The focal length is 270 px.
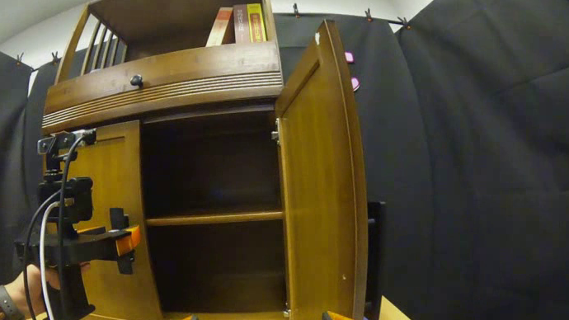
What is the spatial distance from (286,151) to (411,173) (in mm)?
794

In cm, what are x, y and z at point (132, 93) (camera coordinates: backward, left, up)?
(-46.9, 30.9, 17.0)

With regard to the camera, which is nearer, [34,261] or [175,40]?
[34,261]

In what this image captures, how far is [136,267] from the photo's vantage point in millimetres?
427

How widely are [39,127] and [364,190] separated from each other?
148.3 centimetres

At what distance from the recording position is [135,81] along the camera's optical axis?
17.90 inches

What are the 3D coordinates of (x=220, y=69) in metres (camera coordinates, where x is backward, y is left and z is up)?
(-0.489, 0.121, 0.209)

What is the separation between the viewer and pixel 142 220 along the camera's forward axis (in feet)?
1.45

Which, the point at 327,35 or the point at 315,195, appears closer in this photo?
the point at 327,35

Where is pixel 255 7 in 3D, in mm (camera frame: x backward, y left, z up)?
(-707, 72, 561)

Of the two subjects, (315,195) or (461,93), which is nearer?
(315,195)

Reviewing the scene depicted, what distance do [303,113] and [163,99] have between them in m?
0.31

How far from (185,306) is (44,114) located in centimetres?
68.4

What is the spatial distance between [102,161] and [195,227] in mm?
460

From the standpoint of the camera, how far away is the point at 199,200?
2.712 ft

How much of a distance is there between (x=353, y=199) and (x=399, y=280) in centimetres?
105.2

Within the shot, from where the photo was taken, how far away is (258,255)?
0.82 m

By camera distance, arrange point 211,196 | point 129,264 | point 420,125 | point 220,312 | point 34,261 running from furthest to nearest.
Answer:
point 420,125
point 211,196
point 220,312
point 129,264
point 34,261

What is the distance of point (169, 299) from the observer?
586 mm

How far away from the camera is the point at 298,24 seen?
1.12m

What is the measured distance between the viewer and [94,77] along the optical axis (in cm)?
47.1

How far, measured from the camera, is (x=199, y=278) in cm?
77.6

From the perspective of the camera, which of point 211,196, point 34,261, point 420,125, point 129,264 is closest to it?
point 34,261
